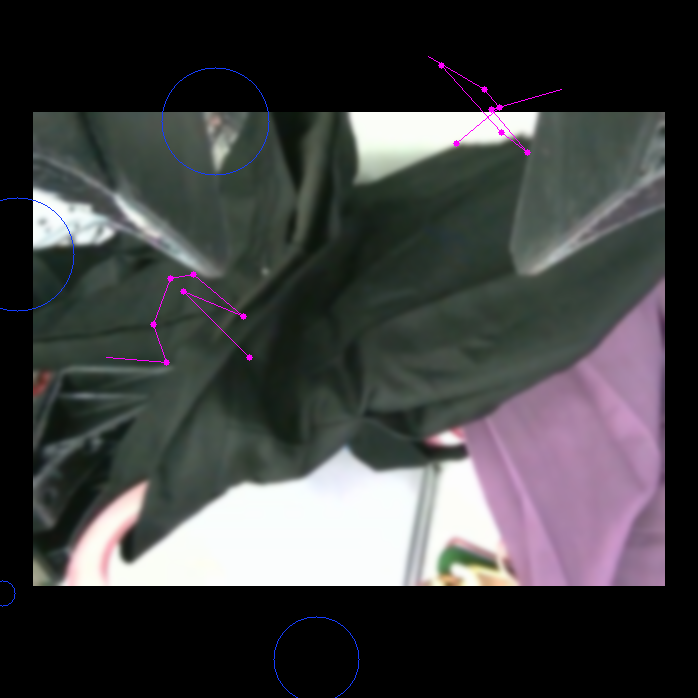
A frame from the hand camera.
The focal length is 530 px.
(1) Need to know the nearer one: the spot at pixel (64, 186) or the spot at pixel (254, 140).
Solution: the spot at pixel (64, 186)
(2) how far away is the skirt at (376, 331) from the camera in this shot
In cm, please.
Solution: roughly 28.8 cm
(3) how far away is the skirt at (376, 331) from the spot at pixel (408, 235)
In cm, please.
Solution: roughly 9.2 cm
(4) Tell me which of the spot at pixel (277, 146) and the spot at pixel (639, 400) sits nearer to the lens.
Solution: the spot at pixel (277, 146)
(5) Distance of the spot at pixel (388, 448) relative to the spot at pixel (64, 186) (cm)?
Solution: roughly 77.1 cm
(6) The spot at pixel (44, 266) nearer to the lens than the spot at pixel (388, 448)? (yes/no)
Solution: yes
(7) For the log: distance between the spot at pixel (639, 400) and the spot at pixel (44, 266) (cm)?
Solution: roughly 52.2 cm
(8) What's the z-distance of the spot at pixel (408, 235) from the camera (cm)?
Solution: roughly 34.7 cm
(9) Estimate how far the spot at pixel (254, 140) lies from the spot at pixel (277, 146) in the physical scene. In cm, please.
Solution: roughly 2.8 cm
